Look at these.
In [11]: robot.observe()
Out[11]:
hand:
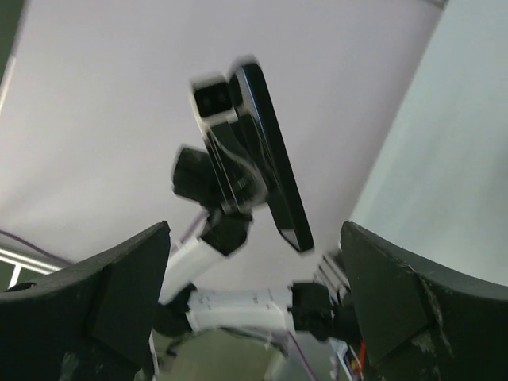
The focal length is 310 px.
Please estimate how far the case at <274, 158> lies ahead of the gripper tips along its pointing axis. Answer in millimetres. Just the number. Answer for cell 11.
75

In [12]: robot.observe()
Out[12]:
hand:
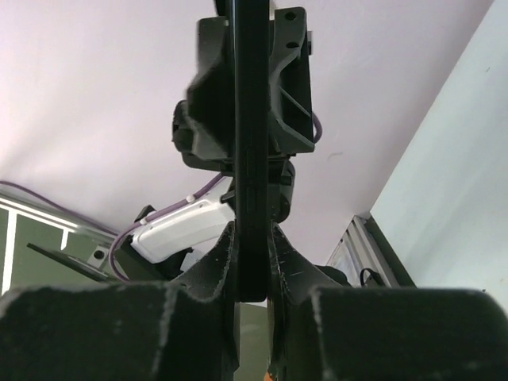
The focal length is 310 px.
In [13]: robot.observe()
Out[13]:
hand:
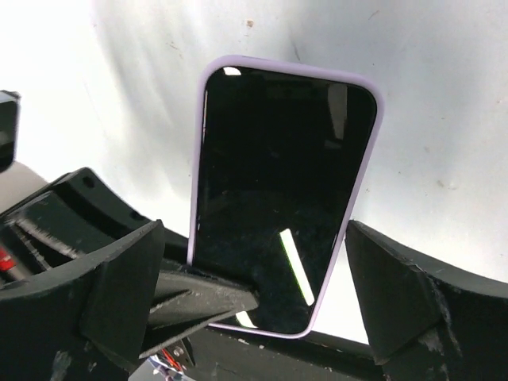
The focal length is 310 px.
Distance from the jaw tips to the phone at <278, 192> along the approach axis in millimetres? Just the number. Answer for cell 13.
8

